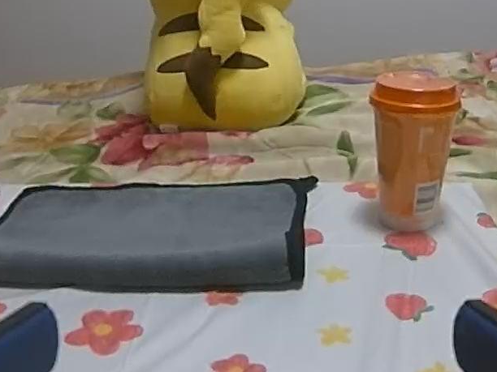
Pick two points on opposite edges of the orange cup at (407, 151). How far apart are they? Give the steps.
Real size ≈ 6.4 cm
Endpoints: (377, 151), (448, 151)
Apparent size = 448 − 377 = 71 px
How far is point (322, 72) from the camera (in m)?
1.121
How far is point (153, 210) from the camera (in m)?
0.582
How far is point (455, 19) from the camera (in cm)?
180.5
